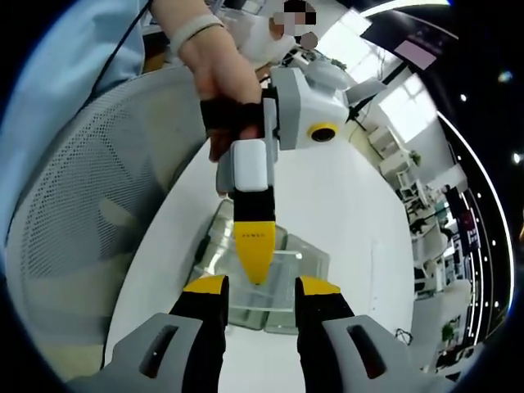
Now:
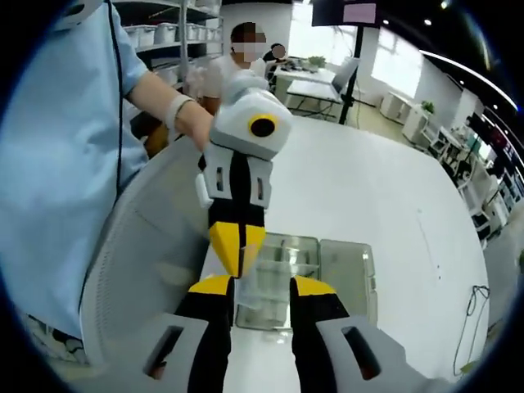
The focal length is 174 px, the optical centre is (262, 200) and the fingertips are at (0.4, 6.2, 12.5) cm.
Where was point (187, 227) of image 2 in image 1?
[147, 167]
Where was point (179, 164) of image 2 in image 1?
[169, 95]
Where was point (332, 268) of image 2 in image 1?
[292, 266]
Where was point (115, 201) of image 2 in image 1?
[81, 107]
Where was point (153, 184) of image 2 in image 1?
[133, 103]
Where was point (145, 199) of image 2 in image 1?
[117, 117]
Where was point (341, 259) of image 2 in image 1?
[302, 261]
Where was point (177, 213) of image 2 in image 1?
[144, 148]
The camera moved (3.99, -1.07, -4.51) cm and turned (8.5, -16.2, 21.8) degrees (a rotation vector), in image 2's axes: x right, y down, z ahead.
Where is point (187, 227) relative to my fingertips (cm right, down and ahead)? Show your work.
In image 1: (147, 167)
Lens distortion: too large to triangulate
Depth by eye ~ 32.0 cm
Right of the camera ~ -14.8 cm
Down from the camera ~ 5.3 cm
From the fingertips = (right, down, depth) - fingertips = (-14.8, 5.3, 32.0) - (0.4, 6.2, 12.5) = (-15.2, -0.9, 19.5) cm
Is that point where the fingertips would close? no
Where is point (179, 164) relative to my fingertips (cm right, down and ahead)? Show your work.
In image 1: (169, 95)
Lens distortion: too large to triangulate
Depth by eye ~ 29.8 cm
Right of the camera ~ -15.6 cm
Down from the camera ~ -6.8 cm
From the fingertips = (right, down, depth) - fingertips = (-15.6, -6.8, 29.8) - (0.4, 6.2, 12.5) = (-16.0, -13.0, 17.3) cm
Is that point where the fingertips would close? no
